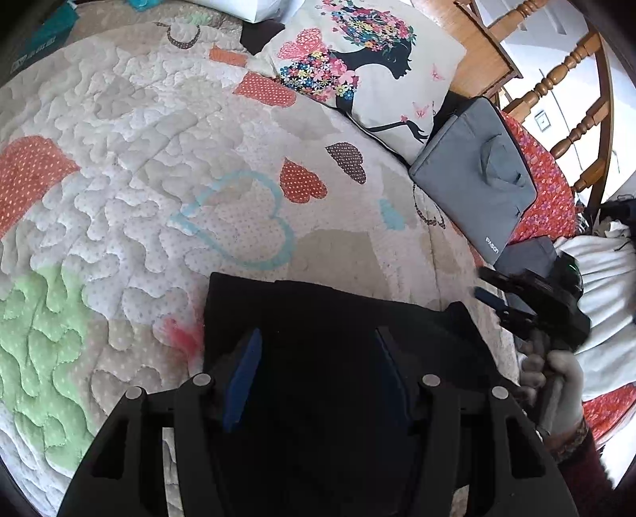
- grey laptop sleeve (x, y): (474, 175)
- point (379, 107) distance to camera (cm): 36.3
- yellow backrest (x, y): No yellow backrest in this image.
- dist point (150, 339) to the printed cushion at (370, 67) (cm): 46.0
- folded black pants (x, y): (342, 318)
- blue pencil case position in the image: Not visible.
